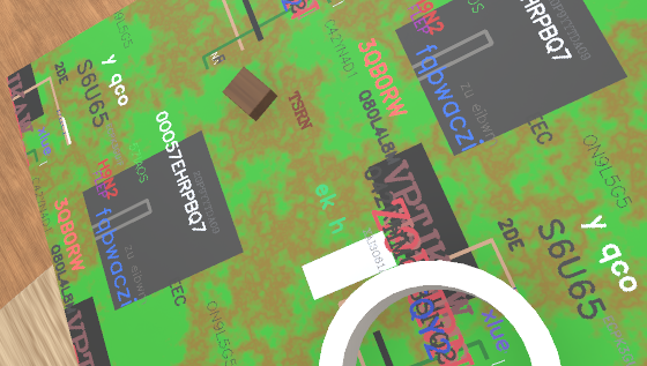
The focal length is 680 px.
### how far the surface at x=572, y=363 from the block at x=250, y=94
About 7.5 inches.

### Compute the depth of the block at x=250, y=94 in camera coordinates.
About 13.4 inches.

### Work out how far the surface at x=577, y=40 is from the camera's viewpoint.
About 12.2 inches.

### What's the depth of the surface at x=185, y=349 in this frame?
About 13.0 inches.

### What's the camera depth reading for the surface at x=53, y=210?
About 14.7 inches.

### What's the depth of the surface at x=194, y=315 in this frame?
About 13.1 inches.

